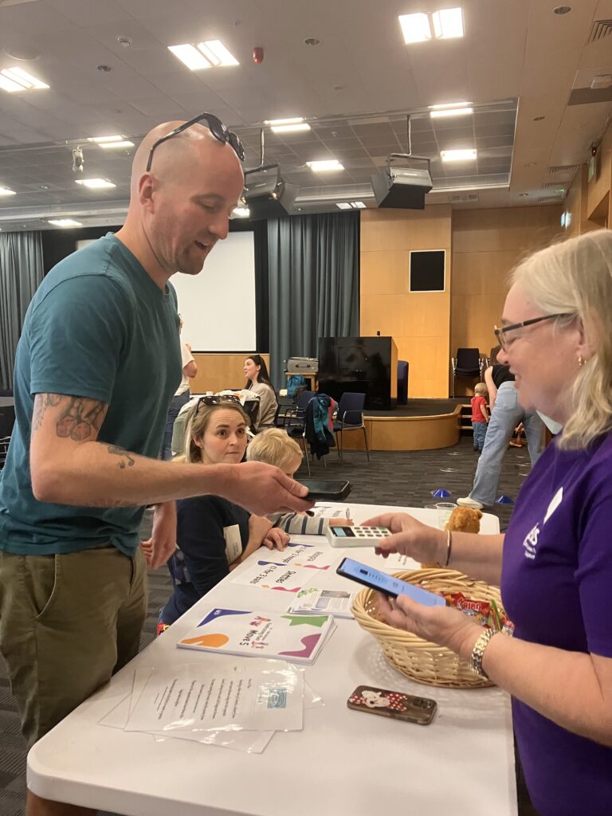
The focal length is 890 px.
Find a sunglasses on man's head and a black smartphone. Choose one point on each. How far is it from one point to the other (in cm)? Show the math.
Sunglasses on man's head: pixel (212, 128), depth: about 147.6 cm
Black smartphone: pixel (386, 582), depth: about 123.5 cm
Difference in the image plane: about 75.5 cm
Depth difference = 147.6 - 123.5 = 24.1 cm
Distance = sqrt(difference in the image plane^2 + depth difference^2) = sqrt(75.5^2 + 24.1^2) = 79.3 cm
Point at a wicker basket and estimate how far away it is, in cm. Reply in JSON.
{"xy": [419, 649], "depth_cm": 129.0}
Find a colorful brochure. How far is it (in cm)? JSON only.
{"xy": [261, 635], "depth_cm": 149.2}
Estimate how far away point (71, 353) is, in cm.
126.6
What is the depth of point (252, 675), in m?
1.361
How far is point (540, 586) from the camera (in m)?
1.136
